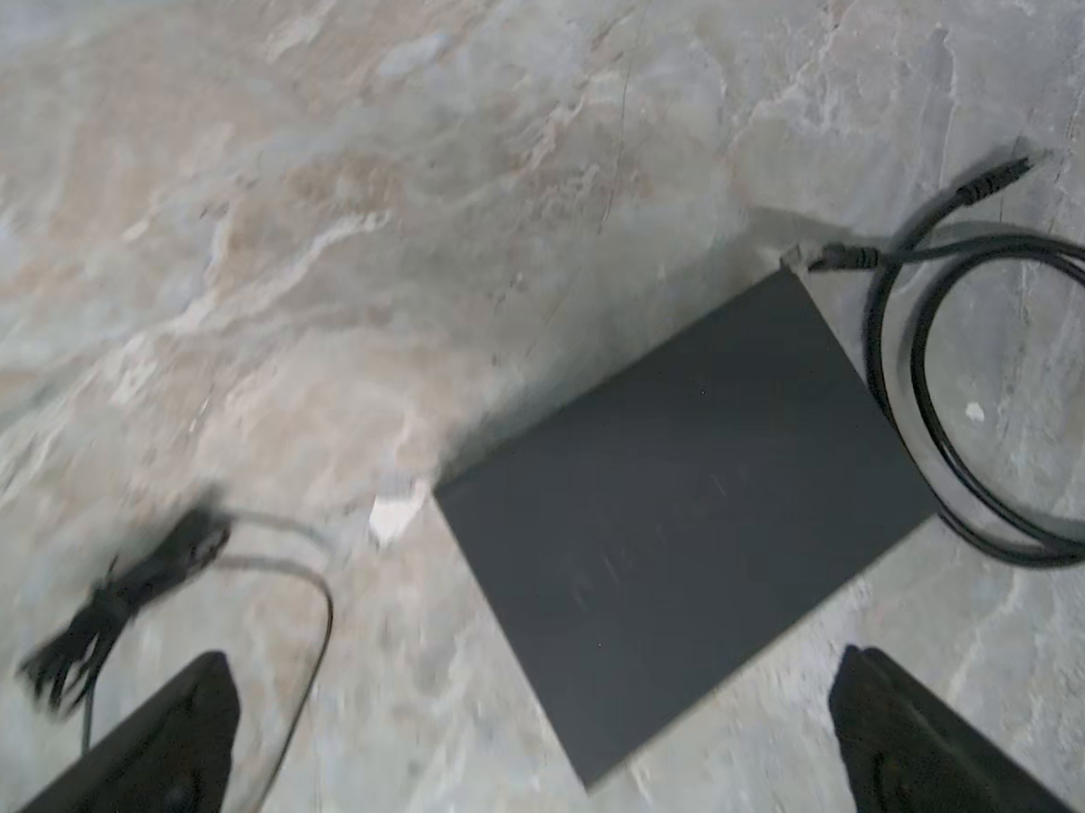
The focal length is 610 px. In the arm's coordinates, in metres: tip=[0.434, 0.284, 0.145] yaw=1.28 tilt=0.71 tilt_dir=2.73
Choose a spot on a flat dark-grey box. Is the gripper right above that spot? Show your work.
Flat dark-grey box: at (684, 480)
Going straight down, the gripper lands at: (495, 581)
Offset right in the picture ≈ 0.069 m
Offset up in the picture ≈ 0.031 m
Picture right, in the arm's axes = (cos(yaw), sin(yaw)) = (cos(1.28), sin(1.28)) = (0.287, 0.958)
Picture up, in the arm's axes = (-sin(yaw), cos(yaw)) = (-0.958, 0.287)
Move = offset right × picture right + offset up × picture up = 0.069 × (0.287, 0.958) + 0.031 × (-0.958, 0.287) = (-0.010, 0.075) m
Goal = tip + move = (0.434, 0.284) + (-0.010, 0.075) = (0.424, 0.359) m
Length of the move = √((-0.010)² + 0.075²) = 0.076 m
Lined up (within 0.02 m)? 0.076 ≥ 0.02, so no
